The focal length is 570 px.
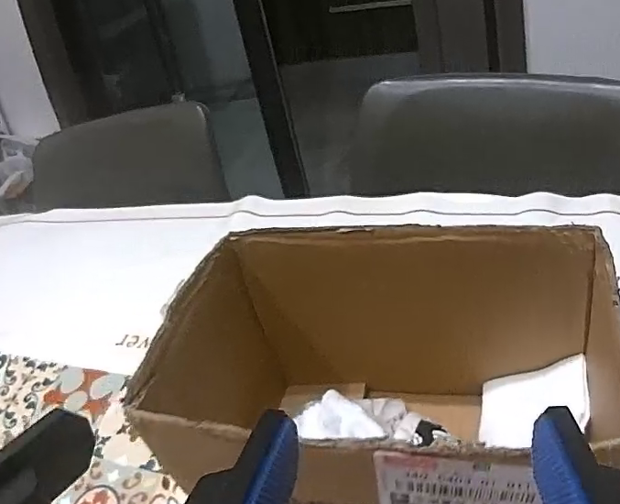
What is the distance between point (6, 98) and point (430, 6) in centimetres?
154.8

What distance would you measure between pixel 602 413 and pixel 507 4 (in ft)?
3.88

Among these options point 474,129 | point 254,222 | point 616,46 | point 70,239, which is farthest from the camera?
point 616,46

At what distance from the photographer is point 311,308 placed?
1.227 ft

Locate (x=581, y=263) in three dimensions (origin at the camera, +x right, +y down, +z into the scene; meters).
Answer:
(0.151, 0.006, 0.290)

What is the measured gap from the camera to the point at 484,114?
1.997 feet

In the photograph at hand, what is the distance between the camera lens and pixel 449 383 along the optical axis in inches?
14.87

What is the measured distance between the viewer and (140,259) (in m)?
0.67

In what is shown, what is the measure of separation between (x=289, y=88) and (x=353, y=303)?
302.8 cm

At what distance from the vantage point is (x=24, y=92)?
6.002 feet

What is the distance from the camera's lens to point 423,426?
29.0 cm

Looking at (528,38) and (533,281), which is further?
(528,38)

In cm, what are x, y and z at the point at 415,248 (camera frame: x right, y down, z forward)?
(6.0, -0.2, 32.1)

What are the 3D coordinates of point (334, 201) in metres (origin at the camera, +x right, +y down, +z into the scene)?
(0.028, -0.059, 0.662)

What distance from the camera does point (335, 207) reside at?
65.4 cm

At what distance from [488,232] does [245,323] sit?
0.17m

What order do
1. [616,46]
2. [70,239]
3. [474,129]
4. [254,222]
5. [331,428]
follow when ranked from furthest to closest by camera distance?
1. [616,46]
2. [70,239]
3. [254,222]
4. [474,129]
5. [331,428]

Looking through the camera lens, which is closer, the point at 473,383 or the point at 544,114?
the point at 473,383

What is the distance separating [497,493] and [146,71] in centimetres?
184.1

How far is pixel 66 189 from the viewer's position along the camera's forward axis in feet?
2.81

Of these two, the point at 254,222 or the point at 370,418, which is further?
the point at 254,222

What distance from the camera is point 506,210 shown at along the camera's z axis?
0.57 m

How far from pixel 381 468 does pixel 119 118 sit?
2.410ft
